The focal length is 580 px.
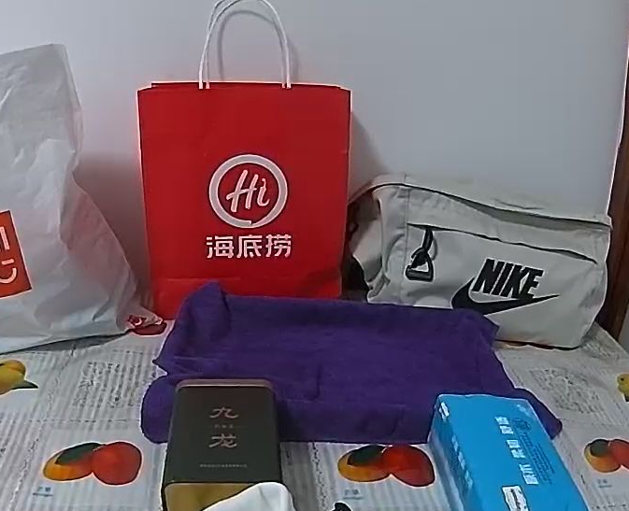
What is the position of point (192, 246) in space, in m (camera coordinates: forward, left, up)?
(0.643, 0.136, 0.013)

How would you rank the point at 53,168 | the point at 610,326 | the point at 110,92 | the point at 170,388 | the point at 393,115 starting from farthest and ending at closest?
the point at 610,326, the point at 393,115, the point at 110,92, the point at 53,168, the point at 170,388

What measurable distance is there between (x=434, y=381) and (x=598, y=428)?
0.619ft

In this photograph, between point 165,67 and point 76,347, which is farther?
point 165,67

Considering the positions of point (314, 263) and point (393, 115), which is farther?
point (393, 115)

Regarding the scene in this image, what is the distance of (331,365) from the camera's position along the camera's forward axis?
58.8 centimetres

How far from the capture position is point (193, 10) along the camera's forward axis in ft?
2.178

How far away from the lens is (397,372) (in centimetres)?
59.1

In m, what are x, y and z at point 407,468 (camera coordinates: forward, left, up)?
(0.454, -0.081, -0.174)

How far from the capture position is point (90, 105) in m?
0.671

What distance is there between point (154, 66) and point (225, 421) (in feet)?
1.565

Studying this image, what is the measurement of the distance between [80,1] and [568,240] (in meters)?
0.668

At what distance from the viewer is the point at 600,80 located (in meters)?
0.806

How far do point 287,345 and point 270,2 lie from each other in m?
0.429

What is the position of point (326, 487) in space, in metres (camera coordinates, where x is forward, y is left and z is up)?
(0.424, -0.012, -0.180)

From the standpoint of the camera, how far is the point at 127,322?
63.2cm

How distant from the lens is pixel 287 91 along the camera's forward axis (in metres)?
0.606

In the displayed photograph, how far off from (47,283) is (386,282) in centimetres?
38.9

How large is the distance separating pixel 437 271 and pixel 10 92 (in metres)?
0.492

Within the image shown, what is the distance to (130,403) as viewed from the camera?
505 mm

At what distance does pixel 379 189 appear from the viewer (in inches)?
27.13

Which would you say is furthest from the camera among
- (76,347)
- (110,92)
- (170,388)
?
(110,92)

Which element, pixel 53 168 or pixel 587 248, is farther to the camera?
pixel 587 248
